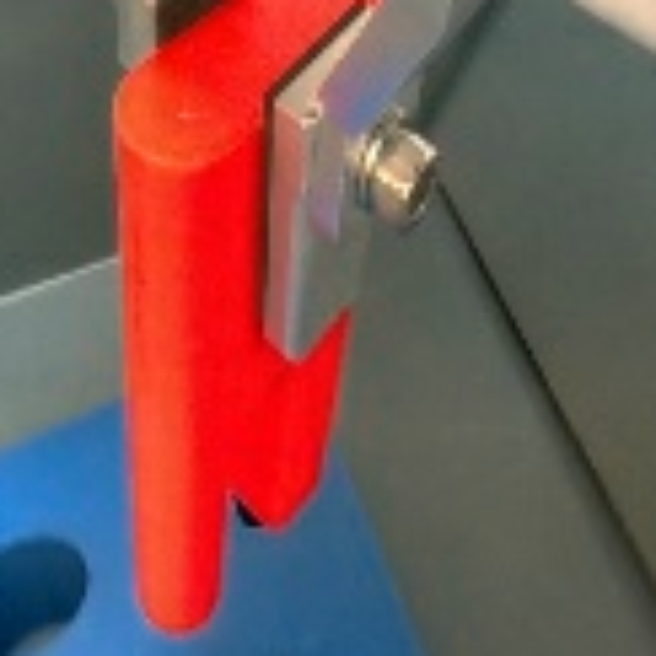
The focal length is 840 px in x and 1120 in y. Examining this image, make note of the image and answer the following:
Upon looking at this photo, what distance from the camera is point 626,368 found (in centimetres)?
33.3

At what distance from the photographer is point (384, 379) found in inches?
14.17

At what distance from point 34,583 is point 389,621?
4.73 inches

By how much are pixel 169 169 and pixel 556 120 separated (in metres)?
0.288

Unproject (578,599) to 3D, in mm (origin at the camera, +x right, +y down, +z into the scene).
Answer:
(90, 75, 315)

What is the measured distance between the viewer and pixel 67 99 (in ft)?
1.149

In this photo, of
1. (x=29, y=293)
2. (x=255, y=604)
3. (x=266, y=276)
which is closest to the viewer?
(x=266, y=276)

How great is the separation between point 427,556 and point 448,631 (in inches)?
0.93

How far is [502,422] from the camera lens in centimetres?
35.2

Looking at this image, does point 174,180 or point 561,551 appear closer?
point 174,180

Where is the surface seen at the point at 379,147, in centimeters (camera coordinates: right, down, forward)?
(0.6, -1.8, 11.6)

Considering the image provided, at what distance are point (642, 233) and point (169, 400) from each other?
24.9 centimetres

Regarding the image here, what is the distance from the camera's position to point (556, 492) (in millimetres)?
337

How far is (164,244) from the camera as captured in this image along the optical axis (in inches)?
4.73

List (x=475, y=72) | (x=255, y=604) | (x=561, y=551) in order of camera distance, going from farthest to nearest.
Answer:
(x=475, y=72)
(x=561, y=551)
(x=255, y=604)

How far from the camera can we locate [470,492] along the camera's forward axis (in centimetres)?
33.5

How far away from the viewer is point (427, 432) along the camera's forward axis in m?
0.348

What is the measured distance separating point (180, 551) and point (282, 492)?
2.9cm

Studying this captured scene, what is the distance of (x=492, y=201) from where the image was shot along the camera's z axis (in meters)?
0.390

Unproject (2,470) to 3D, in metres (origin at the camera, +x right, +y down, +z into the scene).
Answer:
(-0.110, 0.036, 0.270)

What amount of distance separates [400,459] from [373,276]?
74 millimetres

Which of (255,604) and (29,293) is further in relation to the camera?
(29,293)

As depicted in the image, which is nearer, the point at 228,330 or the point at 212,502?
the point at 228,330
